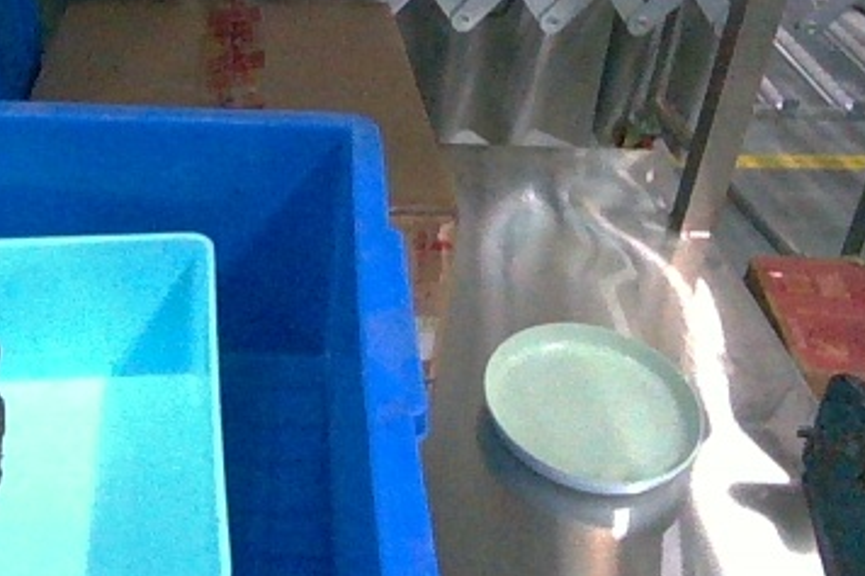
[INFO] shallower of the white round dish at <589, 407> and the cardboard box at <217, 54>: The white round dish.
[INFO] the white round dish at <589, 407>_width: 19 cm.
